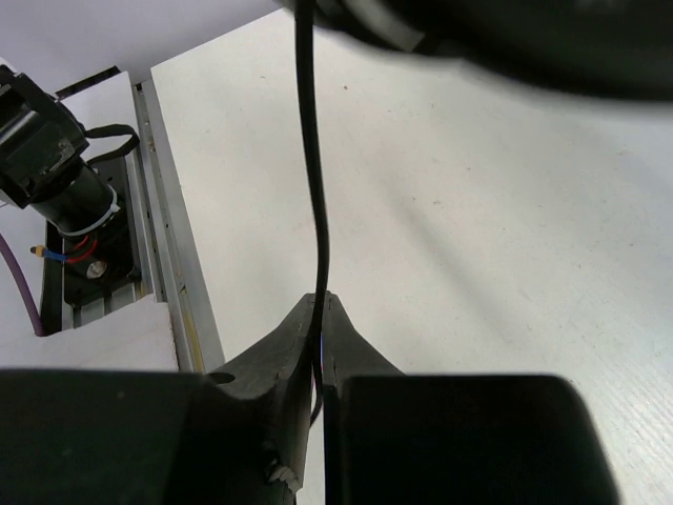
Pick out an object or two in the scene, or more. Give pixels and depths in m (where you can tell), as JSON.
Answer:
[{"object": "thin black cord", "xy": [311, 147]}, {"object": "motor mount", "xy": [53, 168], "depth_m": 0.339}]

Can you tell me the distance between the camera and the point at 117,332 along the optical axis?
13.47 inches

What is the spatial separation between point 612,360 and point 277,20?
58.8 centimetres

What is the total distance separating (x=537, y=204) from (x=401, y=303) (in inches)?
5.24

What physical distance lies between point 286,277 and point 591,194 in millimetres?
244

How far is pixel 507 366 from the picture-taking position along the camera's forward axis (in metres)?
0.256

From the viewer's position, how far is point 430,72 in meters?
0.440

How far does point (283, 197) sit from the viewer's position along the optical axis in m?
0.385

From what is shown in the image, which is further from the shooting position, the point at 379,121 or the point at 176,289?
the point at 379,121

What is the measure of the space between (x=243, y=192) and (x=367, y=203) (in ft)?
0.419

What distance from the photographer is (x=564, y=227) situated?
0.300 meters

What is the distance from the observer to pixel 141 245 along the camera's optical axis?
0.396 meters

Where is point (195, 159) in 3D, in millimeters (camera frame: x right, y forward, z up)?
(-156, 451, 109)

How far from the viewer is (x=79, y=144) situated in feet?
1.156

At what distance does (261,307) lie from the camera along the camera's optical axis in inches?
12.71

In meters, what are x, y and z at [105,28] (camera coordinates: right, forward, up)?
(-0.322, 0.567, 0.321)

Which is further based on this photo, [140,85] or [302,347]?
[140,85]

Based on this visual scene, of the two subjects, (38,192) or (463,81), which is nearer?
(38,192)
